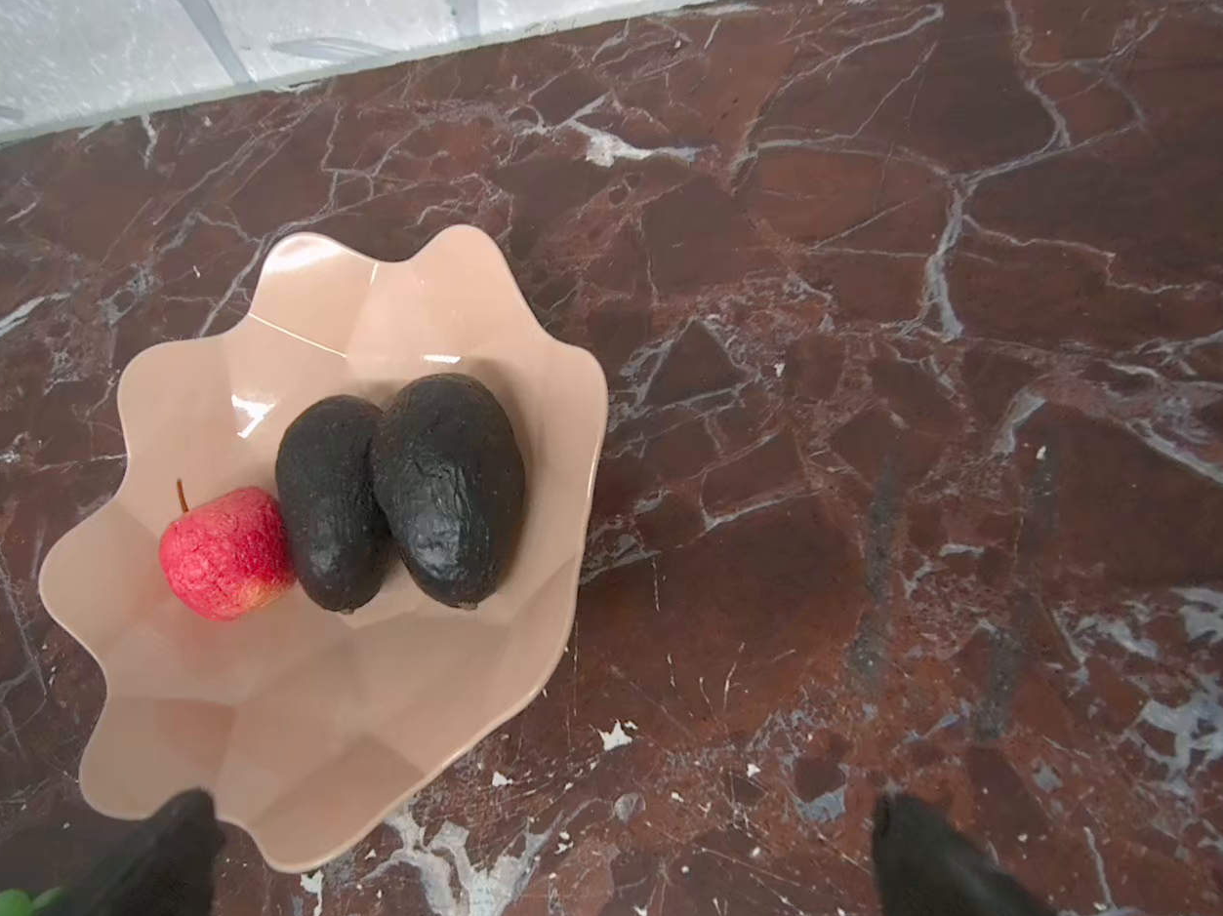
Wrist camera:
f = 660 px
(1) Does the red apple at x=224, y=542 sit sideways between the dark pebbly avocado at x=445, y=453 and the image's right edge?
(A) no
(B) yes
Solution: A
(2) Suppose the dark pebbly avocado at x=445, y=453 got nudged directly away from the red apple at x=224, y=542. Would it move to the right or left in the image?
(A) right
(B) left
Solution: A
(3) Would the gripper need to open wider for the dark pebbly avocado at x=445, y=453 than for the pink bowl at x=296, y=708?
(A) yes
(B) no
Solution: B
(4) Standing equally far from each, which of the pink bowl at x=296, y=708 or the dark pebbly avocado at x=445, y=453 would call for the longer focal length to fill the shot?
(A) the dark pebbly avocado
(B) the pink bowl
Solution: A
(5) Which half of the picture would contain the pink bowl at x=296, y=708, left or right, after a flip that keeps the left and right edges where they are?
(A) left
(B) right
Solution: A
